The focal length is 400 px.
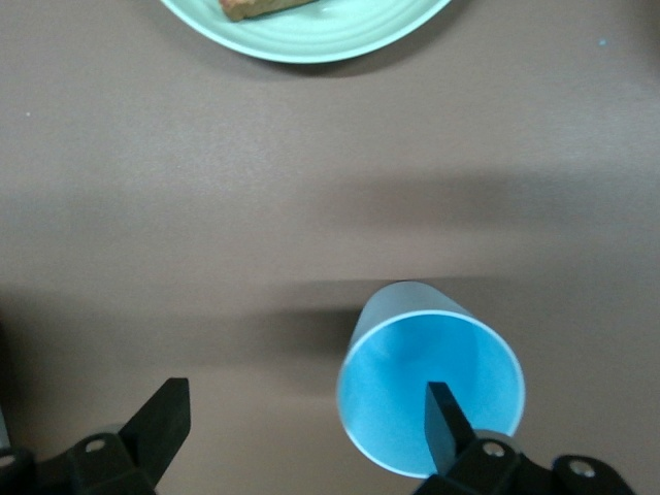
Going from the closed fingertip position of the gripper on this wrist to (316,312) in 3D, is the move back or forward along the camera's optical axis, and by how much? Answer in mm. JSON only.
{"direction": "forward", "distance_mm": 83}

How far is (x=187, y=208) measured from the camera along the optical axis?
23.9 cm

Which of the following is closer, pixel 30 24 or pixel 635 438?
pixel 30 24

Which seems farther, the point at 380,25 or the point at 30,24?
the point at 30,24

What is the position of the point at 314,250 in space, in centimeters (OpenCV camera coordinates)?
(-1.1, -0.1, 23.9)

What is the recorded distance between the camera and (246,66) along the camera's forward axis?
221 mm

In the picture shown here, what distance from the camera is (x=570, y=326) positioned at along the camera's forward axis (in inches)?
9.43

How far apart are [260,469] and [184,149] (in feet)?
0.708

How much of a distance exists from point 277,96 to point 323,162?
4.4 centimetres

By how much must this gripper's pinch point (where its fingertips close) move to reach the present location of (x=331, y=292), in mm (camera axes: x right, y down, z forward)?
(9, -38, 80)

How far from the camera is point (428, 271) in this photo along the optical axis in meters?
0.238

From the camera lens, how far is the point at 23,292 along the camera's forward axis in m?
0.256

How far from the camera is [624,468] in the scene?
0.256 meters

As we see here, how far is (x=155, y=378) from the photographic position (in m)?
0.263

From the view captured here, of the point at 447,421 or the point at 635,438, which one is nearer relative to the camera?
the point at 447,421

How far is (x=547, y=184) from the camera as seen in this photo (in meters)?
0.224

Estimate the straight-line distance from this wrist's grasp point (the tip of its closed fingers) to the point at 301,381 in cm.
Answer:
9.5

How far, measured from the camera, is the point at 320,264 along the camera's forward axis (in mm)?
241

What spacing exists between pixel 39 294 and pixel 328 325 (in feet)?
0.614

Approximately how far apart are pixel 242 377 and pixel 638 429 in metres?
0.253

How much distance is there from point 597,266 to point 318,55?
0.197 meters

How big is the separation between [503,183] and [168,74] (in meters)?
0.199

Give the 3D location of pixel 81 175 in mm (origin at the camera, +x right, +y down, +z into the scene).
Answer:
(-151, -46, 238)

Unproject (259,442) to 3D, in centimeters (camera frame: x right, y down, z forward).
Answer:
(-5.0, 12.9, 26.8)

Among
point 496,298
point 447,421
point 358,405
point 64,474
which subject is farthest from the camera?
point 496,298

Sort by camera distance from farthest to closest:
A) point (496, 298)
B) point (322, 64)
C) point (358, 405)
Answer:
point (496, 298) → point (322, 64) → point (358, 405)

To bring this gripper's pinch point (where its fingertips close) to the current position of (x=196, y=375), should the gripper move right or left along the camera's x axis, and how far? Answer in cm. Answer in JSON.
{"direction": "left", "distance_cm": 7.9}
